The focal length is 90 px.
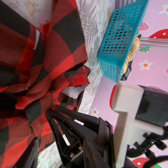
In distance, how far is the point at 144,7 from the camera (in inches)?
13.74

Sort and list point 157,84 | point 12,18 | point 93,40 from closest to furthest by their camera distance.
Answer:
point 12,18 < point 93,40 < point 157,84

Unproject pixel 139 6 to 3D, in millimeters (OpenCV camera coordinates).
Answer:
(171, -233, 367)

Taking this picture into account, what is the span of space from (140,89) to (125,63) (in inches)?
11.01

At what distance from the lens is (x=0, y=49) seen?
0.072 m

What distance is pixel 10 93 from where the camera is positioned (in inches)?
3.57

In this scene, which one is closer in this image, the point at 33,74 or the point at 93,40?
the point at 33,74

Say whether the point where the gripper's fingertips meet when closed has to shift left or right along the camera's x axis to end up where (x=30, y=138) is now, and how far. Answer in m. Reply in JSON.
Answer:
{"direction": "left", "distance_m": 0.054}

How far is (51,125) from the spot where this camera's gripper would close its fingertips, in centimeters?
4.9

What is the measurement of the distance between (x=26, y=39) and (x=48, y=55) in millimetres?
29

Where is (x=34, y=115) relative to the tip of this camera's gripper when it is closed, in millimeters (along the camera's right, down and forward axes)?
(-42, -15, 23)

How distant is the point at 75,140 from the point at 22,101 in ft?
0.274

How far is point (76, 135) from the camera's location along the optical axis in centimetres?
11.9

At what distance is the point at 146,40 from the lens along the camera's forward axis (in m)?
0.636

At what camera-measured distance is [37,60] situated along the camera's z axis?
0.341 feet

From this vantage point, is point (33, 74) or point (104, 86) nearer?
point (33, 74)

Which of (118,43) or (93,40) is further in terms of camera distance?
(118,43)

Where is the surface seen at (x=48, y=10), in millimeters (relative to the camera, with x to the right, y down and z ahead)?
(-52, -100, 132)

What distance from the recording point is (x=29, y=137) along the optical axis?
11.6 cm

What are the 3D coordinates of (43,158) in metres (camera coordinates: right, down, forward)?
(-0.119, 0.207, 0.250)

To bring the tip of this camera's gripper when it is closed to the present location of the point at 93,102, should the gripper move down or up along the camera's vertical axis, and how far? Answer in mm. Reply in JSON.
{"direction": "down", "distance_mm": 70}

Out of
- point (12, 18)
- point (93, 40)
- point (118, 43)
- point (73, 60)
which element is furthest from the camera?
point (118, 43)

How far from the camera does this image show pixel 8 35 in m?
0.077

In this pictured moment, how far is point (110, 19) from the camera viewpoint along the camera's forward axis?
16.15 inches

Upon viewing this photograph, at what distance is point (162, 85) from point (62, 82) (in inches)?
25.08

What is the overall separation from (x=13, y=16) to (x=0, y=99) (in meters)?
0.080
